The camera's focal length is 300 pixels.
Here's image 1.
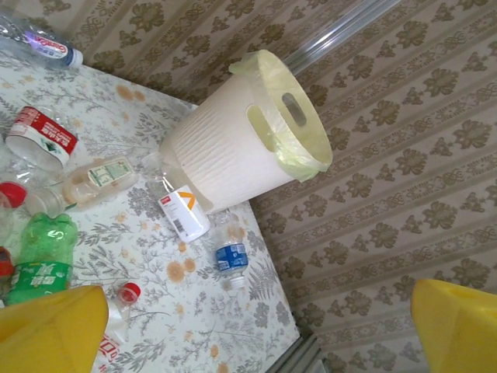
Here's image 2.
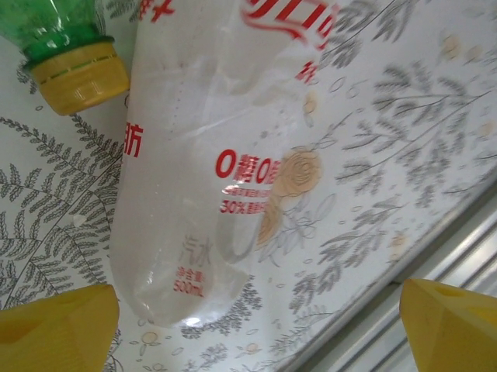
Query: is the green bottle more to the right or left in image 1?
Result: left
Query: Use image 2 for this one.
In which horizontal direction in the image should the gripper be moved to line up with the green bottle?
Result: left
